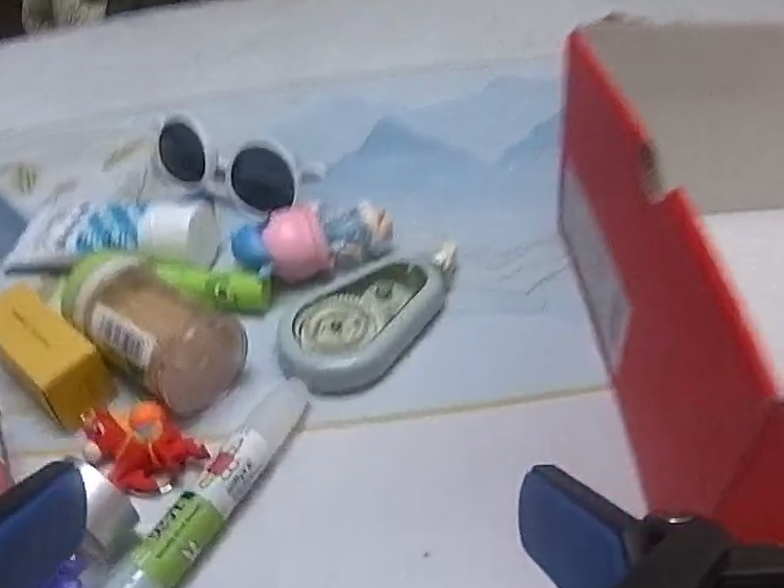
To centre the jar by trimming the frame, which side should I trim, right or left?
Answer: right
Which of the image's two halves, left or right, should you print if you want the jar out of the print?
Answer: right
